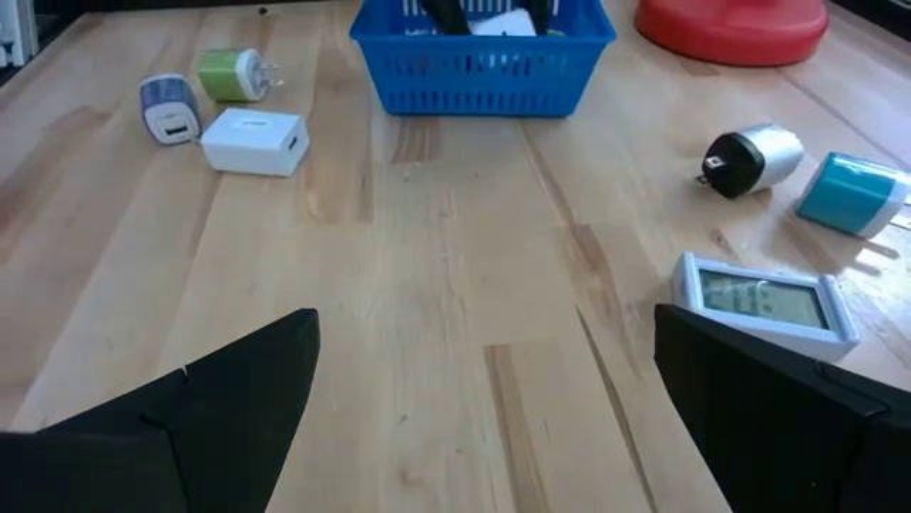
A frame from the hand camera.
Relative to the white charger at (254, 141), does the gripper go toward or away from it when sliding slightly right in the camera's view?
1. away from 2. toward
1
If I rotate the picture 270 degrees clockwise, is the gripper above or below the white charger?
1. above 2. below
1
